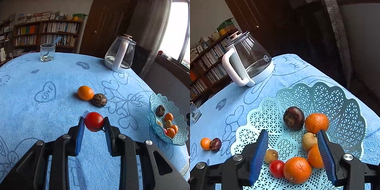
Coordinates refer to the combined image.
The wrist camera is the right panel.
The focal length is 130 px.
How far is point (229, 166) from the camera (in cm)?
6.6
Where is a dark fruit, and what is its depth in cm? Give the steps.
Location: (293, 117)
Endpoints: (291, 129), (296, 106)
Size in the image = √((296 − 291)² + (129 − 106)²) = 24 px
Real size ≈ 4.2 cm
Distance = focal length × real size / size in the image = 130 × 4.2 / 24 = 22.8 cm
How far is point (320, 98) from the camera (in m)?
0.231
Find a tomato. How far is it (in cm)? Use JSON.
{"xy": [277, 168], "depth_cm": 17.1}
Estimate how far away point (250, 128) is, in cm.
23.9
